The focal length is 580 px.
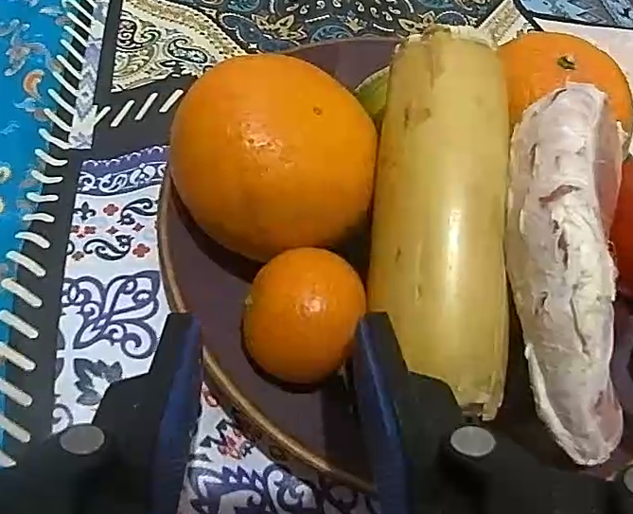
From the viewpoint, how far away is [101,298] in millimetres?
158

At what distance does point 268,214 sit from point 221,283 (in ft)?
0.087

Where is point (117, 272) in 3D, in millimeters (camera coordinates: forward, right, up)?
(164, -58, -5)

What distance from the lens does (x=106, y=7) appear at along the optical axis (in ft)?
0.796

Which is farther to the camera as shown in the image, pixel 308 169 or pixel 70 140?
pixel 70 140

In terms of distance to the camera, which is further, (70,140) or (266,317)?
(70,140)

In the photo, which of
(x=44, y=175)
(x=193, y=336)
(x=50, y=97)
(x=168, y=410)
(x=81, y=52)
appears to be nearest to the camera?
(x=168, y=410)

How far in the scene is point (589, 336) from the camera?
12.0 cm

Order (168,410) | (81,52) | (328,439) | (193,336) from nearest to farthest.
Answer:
(168,410)
(193,336)
(328,439)
(81,52)

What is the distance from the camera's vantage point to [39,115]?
19.5cm

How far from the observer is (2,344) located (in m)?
0.145

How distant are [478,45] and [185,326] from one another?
0.109 m

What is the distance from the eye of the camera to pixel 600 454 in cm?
13.0

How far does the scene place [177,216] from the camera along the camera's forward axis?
0.545 feet

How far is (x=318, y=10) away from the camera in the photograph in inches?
10.28

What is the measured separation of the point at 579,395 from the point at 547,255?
0.111 feet

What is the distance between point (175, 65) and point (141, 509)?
190mm

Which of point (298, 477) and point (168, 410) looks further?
point (298, 477)

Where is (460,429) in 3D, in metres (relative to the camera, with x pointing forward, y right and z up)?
(0.085, 0.022, -0.027)

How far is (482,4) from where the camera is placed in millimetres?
296

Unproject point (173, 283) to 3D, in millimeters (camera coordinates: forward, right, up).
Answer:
(153, -38, -8)

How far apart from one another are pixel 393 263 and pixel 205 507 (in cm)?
7.8
